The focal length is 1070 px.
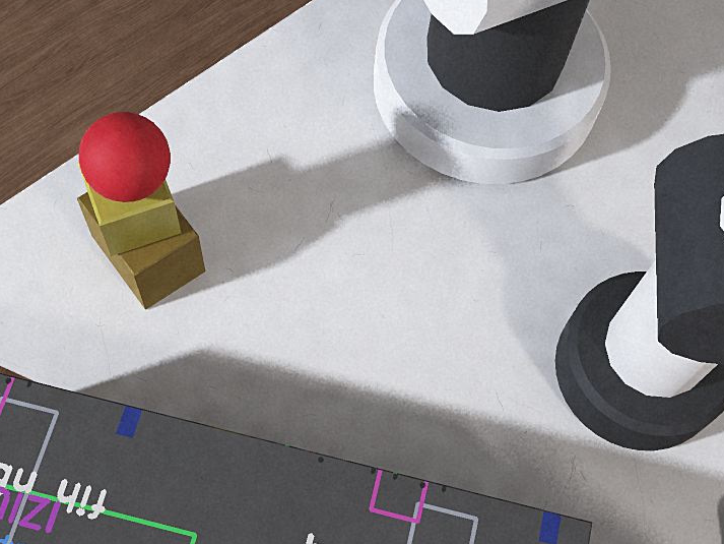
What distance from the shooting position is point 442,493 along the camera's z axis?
46.4 centimetres

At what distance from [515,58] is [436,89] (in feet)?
0.20

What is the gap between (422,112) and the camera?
1.865ft

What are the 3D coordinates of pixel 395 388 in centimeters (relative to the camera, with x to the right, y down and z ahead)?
(1.7, 5.9, 54.1)

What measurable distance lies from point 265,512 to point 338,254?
0.16 metres

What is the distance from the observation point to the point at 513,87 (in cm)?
55.2

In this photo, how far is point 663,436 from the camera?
50.8 centimetres

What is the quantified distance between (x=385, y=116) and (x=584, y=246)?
13.0 cm

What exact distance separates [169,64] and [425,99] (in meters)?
0.99

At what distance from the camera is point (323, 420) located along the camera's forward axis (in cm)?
53.2

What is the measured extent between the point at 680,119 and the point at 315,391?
26.6 cm

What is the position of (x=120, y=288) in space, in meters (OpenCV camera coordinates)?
(-0.126, 0.008, 0.556)

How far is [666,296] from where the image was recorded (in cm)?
40.7

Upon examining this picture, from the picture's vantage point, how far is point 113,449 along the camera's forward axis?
1.522 ft

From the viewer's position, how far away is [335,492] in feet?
1.51

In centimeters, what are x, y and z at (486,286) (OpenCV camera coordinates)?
(6.6, 0.8, 56.7)

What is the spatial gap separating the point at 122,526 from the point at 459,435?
0.17 m

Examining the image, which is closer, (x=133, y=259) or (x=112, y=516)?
(x=112, y=516)

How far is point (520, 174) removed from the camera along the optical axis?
1.909 ft
